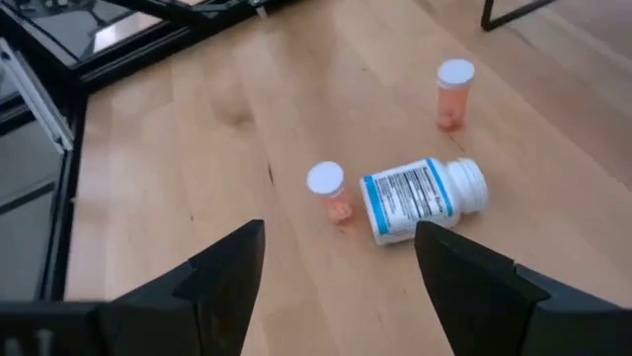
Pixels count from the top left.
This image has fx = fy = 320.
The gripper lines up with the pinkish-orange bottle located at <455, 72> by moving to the right.
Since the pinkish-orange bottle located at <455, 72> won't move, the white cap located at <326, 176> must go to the right in the image to meet it.
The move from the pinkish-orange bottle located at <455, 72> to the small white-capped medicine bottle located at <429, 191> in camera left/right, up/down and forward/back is 28 mm left, 89 mm down and 19 mm back.
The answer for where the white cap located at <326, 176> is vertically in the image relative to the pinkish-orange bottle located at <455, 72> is down.
